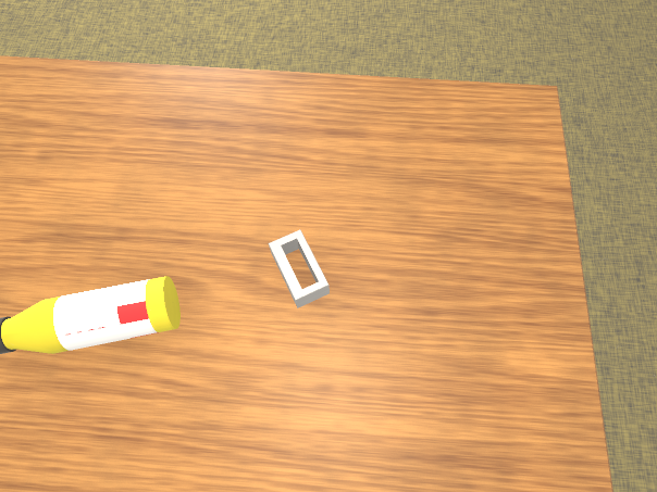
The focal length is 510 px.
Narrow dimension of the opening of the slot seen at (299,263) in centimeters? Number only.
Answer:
1.6
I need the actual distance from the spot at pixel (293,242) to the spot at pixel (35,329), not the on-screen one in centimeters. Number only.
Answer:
22.2
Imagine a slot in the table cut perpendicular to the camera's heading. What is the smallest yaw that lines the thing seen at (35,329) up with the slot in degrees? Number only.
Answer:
11
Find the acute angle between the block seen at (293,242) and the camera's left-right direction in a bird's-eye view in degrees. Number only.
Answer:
64
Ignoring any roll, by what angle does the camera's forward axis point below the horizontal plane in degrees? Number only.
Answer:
65
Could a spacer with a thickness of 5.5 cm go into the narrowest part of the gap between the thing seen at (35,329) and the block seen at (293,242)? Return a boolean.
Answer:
True
